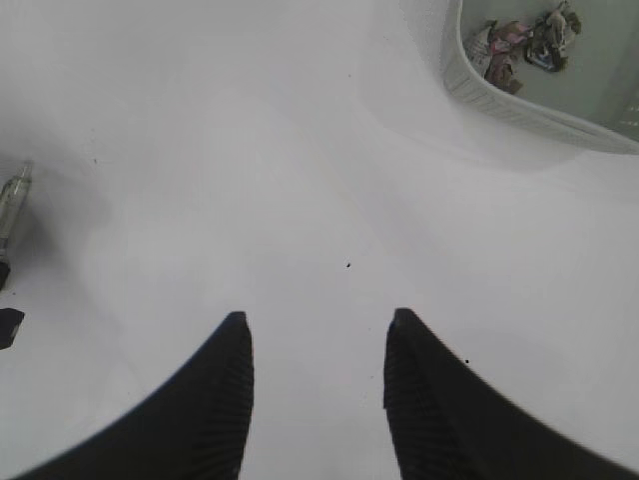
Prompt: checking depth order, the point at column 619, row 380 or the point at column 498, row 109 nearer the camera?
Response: point at column 498, row 109

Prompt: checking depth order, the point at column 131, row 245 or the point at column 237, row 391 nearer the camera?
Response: point at column 237, row 391

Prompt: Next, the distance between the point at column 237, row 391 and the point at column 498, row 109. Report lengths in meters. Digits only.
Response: 0.233

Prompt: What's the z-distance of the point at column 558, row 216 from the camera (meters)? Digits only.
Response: 0.330

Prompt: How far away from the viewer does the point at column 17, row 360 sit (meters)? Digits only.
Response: 0.344

